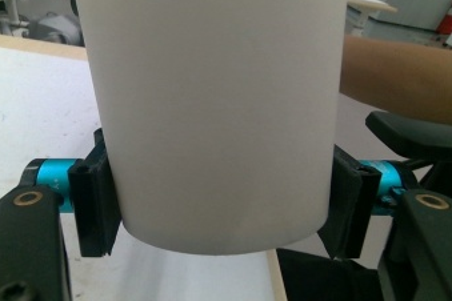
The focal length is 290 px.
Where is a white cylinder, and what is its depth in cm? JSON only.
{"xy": [214, 52], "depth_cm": 5.6}
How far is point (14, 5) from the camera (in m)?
2.38
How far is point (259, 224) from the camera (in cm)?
6.8
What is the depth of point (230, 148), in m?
0.06
